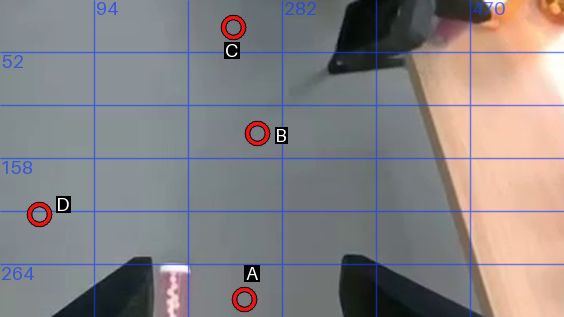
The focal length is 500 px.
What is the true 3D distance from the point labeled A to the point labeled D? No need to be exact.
208 mm
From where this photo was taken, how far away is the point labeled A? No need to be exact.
454 mm
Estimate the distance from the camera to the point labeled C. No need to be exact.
565 mm
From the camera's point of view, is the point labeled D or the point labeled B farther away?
The point labeled B
